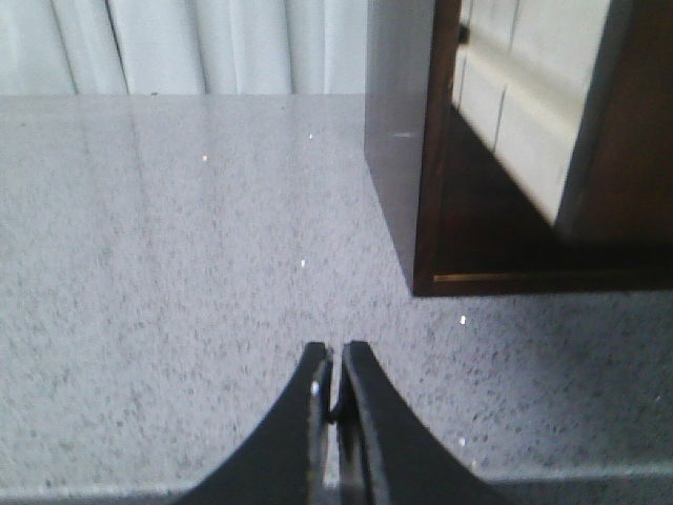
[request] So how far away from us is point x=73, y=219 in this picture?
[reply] About 38.7 cm.
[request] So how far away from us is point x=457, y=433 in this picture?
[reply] About 21.3 cm.
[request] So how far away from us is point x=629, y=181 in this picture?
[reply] About 12.1 cm.
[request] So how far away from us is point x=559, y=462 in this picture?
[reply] About 20.2 cm.
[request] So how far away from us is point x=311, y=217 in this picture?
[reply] About 38.9 cm.
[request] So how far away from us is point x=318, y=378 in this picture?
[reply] About 9.3 cm.
